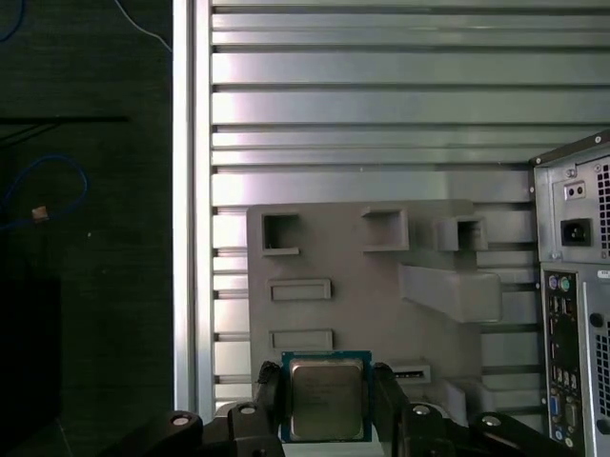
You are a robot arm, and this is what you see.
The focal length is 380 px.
What is the distance between the camera and the cpu near (328,405), in m? Answer: 0.148 meters
I need to know if the point at (272,418) is closer than 0.2 meters to the camera. Answer yes or no. Answer: yes
Give me the depth of the point at (87,53). Measure in m. Answer: 1.215 meters
Compute the depth of the point at (366,119) in camera coordinates. Measure in m. Answer: 0.369 meters
I'm wondering how far the point at (87,53) is from the cpu near (328,405). Measure in m. Answer: 1.443 meters
So how far away from us is the point at (283,409) in this picture, in m? Answer: 0.147 meters
Say how far the point at (474,38) is from the point at (366,119). Measure in m. Answer: 0.140 meters
Does the point at (474,38) appear closer to the camera than the point at (91,275) in this picture? Answer yes or no. Answer: yes
